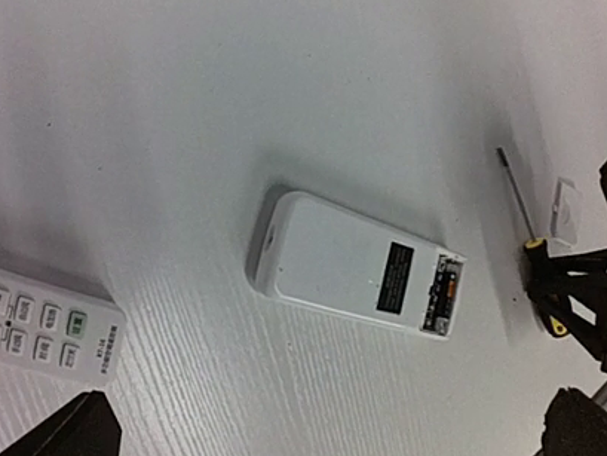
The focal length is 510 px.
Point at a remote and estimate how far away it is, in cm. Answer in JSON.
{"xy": [336, 259], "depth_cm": 24.8}
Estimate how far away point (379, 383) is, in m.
0.276
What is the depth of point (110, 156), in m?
0.209
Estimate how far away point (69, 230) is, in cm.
19.6
